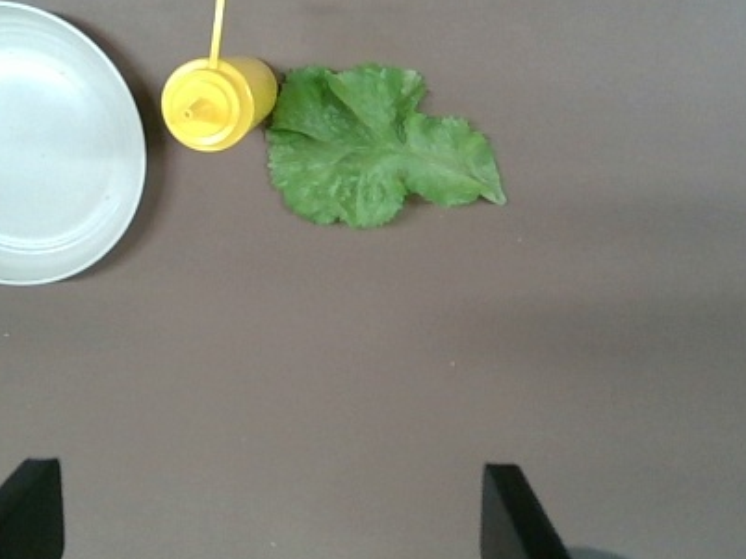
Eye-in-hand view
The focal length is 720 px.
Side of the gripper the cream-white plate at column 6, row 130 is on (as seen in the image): left
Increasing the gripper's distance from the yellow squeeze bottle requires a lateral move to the right.
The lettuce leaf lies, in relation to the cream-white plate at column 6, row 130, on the right side of it in the image.
